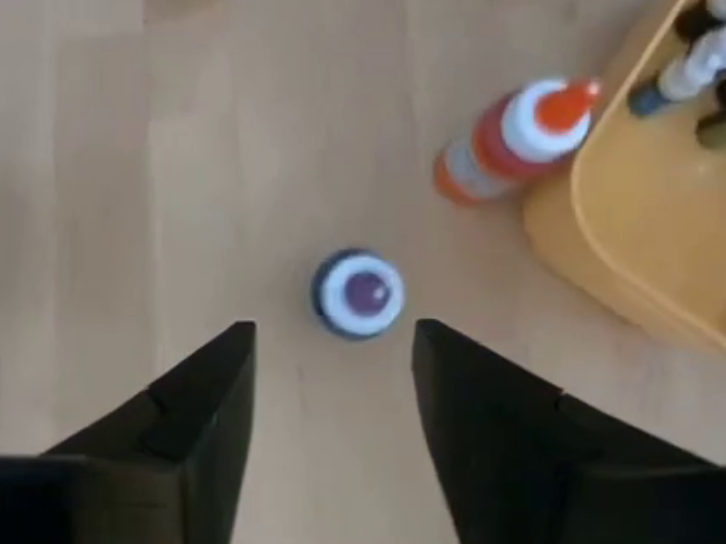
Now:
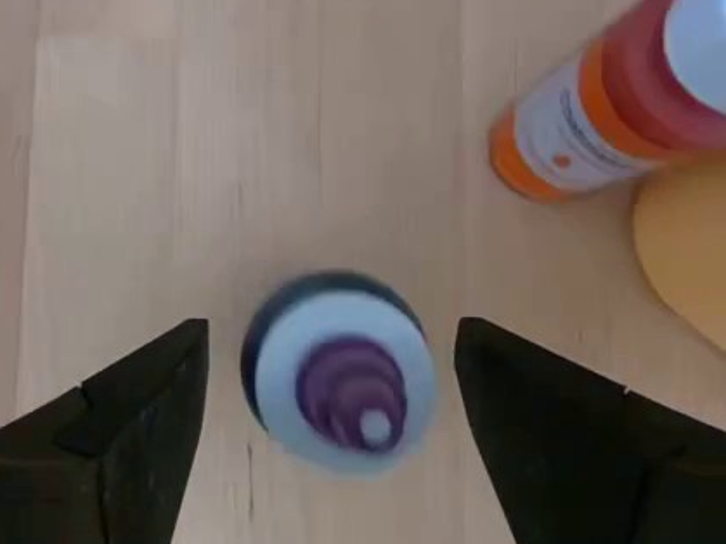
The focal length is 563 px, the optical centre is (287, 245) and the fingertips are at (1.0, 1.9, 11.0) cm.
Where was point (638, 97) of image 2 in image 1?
[495, 153]
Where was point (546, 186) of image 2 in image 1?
[465, 197]
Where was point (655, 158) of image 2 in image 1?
[512, 181]
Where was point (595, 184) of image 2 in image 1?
[489, 195]
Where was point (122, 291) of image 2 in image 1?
[215, 276]
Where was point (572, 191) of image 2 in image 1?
[479, 199]
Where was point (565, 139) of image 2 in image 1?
[470, 170]
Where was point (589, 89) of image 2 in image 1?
[476, 146]
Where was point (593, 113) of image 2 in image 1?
[479, 159]
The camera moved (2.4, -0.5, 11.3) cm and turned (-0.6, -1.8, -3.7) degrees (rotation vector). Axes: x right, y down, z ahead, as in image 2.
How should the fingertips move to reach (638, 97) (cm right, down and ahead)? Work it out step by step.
Same point in image 1: (495, 153)
Lens distortion: small
With the camera's turn undone = (495, 153) rotated by (0.6, 1.8, 3.7) degrees = (522, 160)
Parallax in x = 522 - 638 = -116 px
Pixels from centre = 522 - 287 = 235 px
Depth = (focal length * move right - pixels from centre * move ahead) / parallax = (563 * 2.4 - 235 * 11.3) / (-116) = (1351.2 - 2655.5) / (-116) = -1304.3 / (-116) = 11.2 cm
Right of the camera = (x - centre x) * depth / focal length = (638 - 287) * 11.2 / 563 = 7.0 cm
Down from the camera = (y - centre y) * depth / focal length = (97 - 245) * 11.2 / 563 = -2.9 cm
From the fingertips = (right, down, depth) - fingertips = (7.0, -2.9, 11.2) - (1.0, 1.9, 11.0) = (6.0, -4.8, 0.2) cm
Would the fingertips close on that exact spot? no
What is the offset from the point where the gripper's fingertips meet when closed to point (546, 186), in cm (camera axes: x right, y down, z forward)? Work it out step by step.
Same point in image 1: (465, 197)
Lens distortion: small
With the camera's turn undone = (465, 197) rotated by (0.6, 1.8, 3.7) degrees = (488, 203)
Parallax in x = 488 - 546 = -58 px
Pixels from centre = 488 - 287 = 201 px
Depth = (focal length * move right - pixels from centre * move ahead) / parallax = (563 * 2.4 - 201 * 11.3) / (-58) = (1351.2 - 2271.3) / (-58) = -920.1 / (-58) = 15.9 cm
Right of the camera = (x - centre x) * depth / focal length = (546 - 287) * 15.9 / 563 = 7.3 cm
Down from the camera = (y - centre y) * depth / focal length = (186 - 245) * 15.9 / 563 = -1.7 cm
From the fingertips = (right, down, depth) - fingertips = (7.3, -1.7, 15.9) - (1.0, 1.9, 11.0) = (6.3, -3.6, 4.9) cm
Would the fingertips close on that exact spot? no
